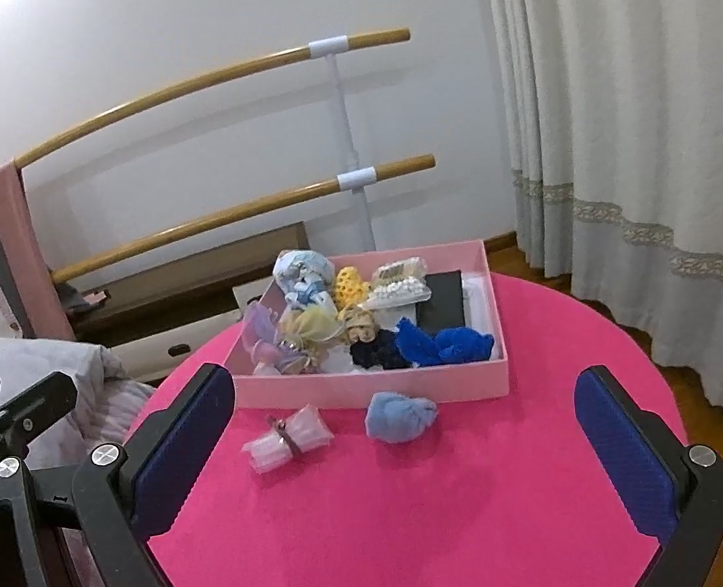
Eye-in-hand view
nearer item, the pink box at 381,382 vs the round pink table at 407,553 = round pink table
direct distance the round pink table at 407,553–the light blue scrunchie at 401,415 (metres) = 0.112
pixel 398,437 depth (from camera) (metres) = 0.318
